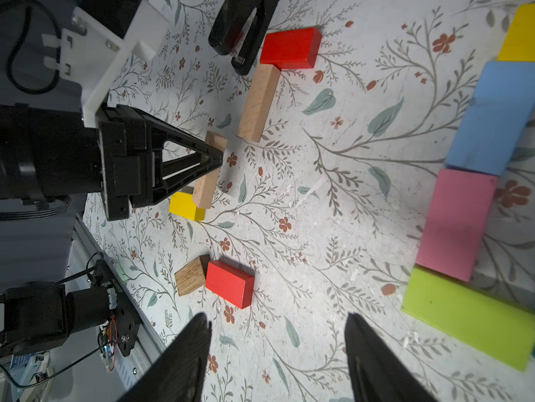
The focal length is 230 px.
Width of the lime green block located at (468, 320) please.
Width-wise, the lime green block located at (468, 320) comes in at 3.0 centimetres.
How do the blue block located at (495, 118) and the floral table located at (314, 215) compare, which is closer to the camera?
Of the blue block located at (495, 118) and the floral table, the shallower in depth is the blue block.
